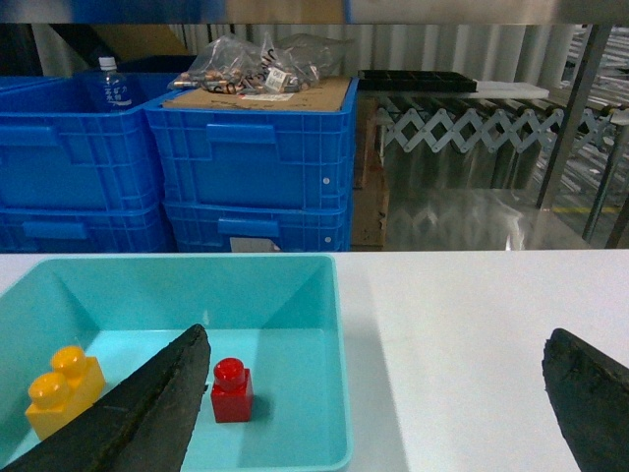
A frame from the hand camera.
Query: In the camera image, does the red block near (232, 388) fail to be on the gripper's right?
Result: yes
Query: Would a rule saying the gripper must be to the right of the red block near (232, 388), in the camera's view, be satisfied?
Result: yes
